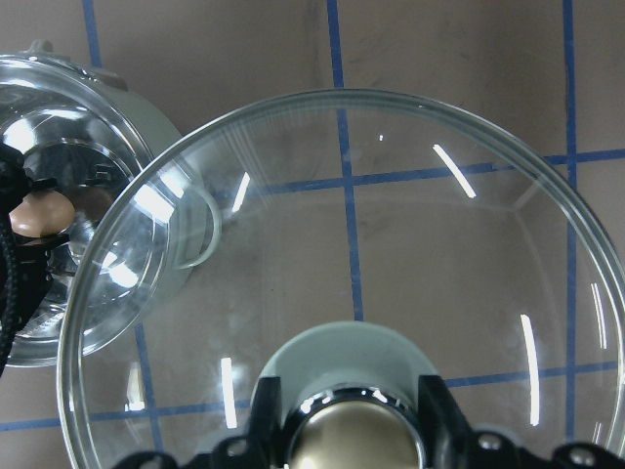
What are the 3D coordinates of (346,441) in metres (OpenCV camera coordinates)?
(0.008, 0.057, 0.123)

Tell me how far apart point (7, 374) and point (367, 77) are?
0.510m

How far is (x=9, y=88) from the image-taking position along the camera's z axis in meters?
0.346

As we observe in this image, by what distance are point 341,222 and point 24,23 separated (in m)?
0.374

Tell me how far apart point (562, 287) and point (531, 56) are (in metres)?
0.245

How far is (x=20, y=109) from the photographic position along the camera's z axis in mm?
390

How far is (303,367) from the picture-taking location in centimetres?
14.5

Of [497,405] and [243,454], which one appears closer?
[243,454]

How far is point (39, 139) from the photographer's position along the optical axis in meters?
0.416

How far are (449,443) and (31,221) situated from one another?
0.351 m

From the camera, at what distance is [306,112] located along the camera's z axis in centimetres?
21.7

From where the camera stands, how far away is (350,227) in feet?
1.572

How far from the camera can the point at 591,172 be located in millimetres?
472

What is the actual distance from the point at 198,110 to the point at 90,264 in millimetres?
289

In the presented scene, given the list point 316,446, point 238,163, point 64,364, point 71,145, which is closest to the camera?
point 316,446

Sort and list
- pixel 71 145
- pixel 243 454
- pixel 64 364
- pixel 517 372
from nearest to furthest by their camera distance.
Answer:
pixel 243 454 → pixel 64 364 → pixel 71 145 → pixel 517 372

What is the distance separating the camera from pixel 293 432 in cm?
12.8

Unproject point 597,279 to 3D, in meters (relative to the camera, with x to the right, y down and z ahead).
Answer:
(0.128, 0.022, 0.206)

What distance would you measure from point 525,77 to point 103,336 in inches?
17.85

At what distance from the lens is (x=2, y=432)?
511 millimetres

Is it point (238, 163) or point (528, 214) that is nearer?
point (238, 163)

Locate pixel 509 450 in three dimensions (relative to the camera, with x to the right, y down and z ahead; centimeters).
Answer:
(4.2, 4.8, 9.9)
